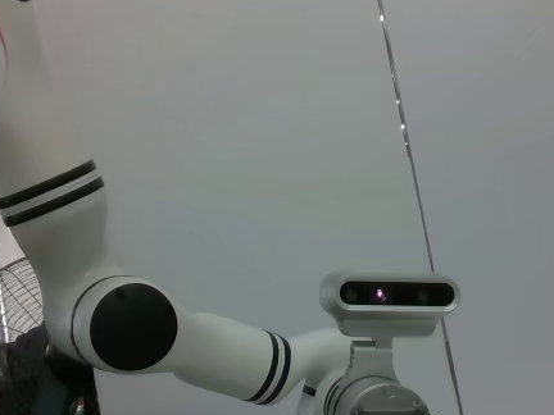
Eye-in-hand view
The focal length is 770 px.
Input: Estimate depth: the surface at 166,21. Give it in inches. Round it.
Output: 35 inches.
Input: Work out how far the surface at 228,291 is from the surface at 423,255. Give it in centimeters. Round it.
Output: 22 centimeters.
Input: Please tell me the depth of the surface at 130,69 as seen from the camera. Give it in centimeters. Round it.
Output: 88 centimeters.
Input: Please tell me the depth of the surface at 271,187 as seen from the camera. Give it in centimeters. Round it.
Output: 87 centimeters.
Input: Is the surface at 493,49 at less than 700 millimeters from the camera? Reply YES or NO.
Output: NO.
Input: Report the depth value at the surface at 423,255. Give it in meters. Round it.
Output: 0.86 meters.
